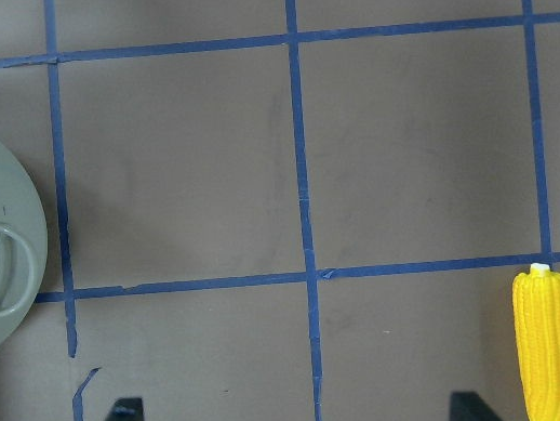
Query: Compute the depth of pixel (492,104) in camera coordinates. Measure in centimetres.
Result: 51.3 centimetres
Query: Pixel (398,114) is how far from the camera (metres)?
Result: 0.510 metres
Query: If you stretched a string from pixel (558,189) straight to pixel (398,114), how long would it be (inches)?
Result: 7.0 inches
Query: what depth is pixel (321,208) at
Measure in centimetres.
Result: 50.5 centimetres
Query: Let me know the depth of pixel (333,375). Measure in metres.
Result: 0.502 metres
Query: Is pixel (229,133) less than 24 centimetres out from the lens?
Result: No
